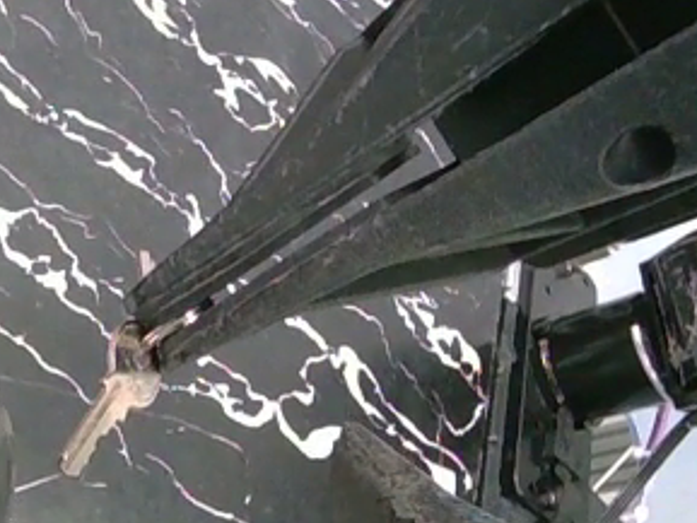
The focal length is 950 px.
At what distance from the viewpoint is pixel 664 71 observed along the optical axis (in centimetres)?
13.4

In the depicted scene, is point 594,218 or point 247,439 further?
point 247,439

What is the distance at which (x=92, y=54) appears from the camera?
37.8cm

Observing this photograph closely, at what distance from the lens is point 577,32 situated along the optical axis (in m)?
0.144

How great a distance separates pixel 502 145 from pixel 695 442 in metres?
0.627

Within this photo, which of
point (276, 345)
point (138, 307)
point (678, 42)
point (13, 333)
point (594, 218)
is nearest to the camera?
point (678, 42)

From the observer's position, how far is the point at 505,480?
0.493 metres

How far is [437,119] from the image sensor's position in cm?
14.8

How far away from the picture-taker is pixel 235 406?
368mm

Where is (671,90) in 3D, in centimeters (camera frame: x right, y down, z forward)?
(4.1, -2.2, 13.4)

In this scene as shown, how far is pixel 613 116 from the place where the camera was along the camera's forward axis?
0.138m

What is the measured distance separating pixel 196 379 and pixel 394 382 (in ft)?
0.419

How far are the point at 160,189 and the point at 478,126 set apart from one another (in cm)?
25.1

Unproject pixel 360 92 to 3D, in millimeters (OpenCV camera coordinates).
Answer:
(1, -25, 144)

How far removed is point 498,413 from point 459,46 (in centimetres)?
39.6

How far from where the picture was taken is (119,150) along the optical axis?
370 mm

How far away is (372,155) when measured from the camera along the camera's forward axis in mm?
146

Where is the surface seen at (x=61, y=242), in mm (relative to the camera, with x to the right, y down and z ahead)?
(-103, -7, 330)

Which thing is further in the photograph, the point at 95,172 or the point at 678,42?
the point at 95,172

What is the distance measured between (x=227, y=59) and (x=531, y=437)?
0.255 m

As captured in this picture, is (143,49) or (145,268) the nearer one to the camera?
(145,268)

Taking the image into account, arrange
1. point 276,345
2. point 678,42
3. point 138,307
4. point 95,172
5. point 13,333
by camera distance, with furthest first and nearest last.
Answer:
point 276,345
point 95,172
point 13,333
point 138,307
point 678,42

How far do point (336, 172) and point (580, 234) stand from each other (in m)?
0.058
